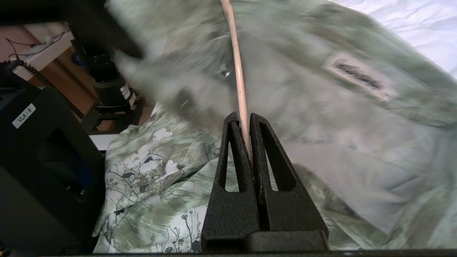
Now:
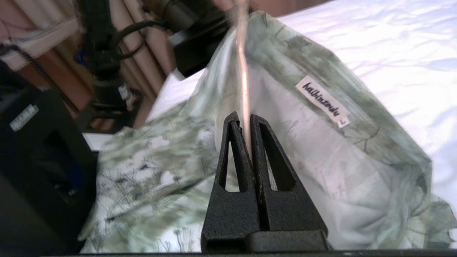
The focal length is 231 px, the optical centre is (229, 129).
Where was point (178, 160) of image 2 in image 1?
[180, 149]
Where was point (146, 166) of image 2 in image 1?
[151, 159]
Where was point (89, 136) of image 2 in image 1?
[95, 137]
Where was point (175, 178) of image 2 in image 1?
[179, 167]
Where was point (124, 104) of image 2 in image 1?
[127, 103]
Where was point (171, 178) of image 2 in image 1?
[175, 167]
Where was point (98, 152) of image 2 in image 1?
[105, 152]
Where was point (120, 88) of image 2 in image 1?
[122, 89]
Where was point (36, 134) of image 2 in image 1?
[39, 132]
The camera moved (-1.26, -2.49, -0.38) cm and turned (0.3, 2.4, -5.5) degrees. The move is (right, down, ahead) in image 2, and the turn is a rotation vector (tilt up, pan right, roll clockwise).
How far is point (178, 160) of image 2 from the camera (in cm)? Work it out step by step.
Same point in image 1: (180, 149)
Lens distortion: small
Corrected for the turn = (180, 149) rotated by (-0.3, -2.4, 5.5) degrees = (168, 145)
Shift in y = 145 - 160 = -15 px
Pixels from centre = 145 - 129 = 16 px
Depth = (focal length * move down - pixels from centre * move ahead) / shift = (231 * (-2.49) - 16 * (-0.38)) / (-15) = (-575.19 - (-6.08)) / (-15) = -569.11 / (-15) = 37.9 cm
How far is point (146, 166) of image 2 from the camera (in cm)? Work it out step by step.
Same point in image 1: (151, 159)
Lens distortion: small
Corrected for the turn = (151, 159) rotated by (-0.3, -2.4, 5.5) degrees = (137, 152)
Shift in y = 152 - 166 = -14 px
Pixels from centre = 152 - 129 = 23 px
Depth = (focal length * move down - pixels from centre * move ahead) / shift = (231 * (-2.49) - 23 * (-0.38)) / (-14) = (-575.19 - (-8.74)) / (-14) = -566.45 / (-14) = 40.5 cm
